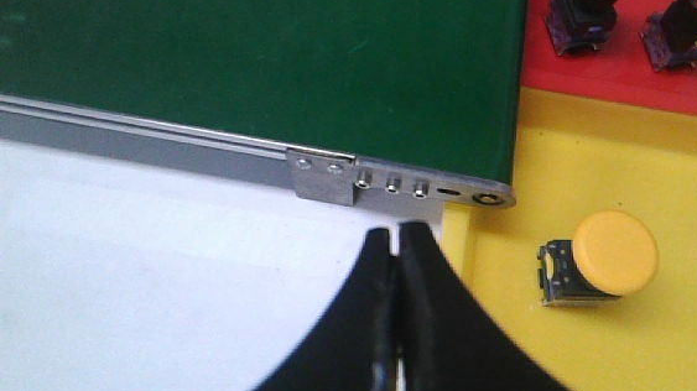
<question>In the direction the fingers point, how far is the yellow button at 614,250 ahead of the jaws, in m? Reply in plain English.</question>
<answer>Along the gripper's pointing direction, the yellow button at 614,250 lies ahead of the fingertips by 0.134m.</answer>
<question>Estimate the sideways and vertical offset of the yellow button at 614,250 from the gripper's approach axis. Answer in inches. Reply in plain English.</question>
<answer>Aligning the claw with the yellow button at 614,250 in the gripper's frame takes 3.7in to the right and 3.3in down.</answer>
